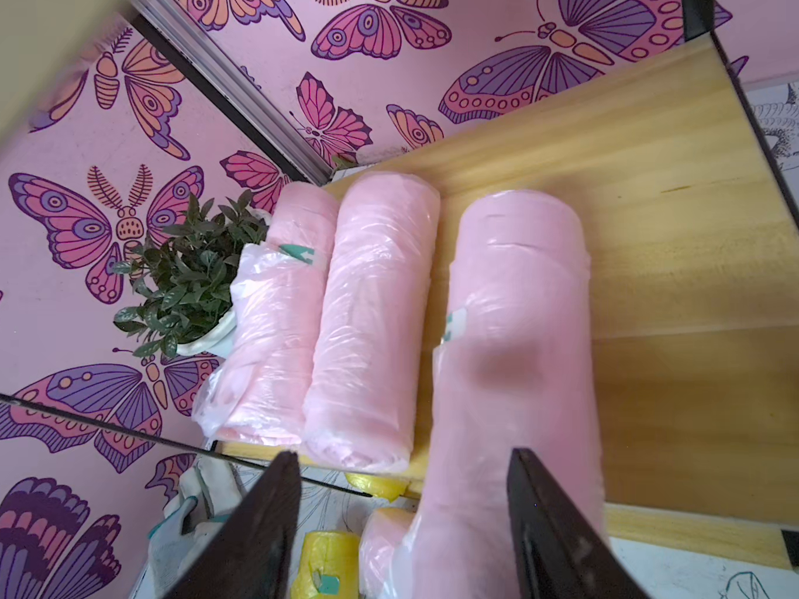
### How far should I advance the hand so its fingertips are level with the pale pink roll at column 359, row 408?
0.042 m

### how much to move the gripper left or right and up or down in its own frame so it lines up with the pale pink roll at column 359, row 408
left by 0.016 m; down by 0.025 m

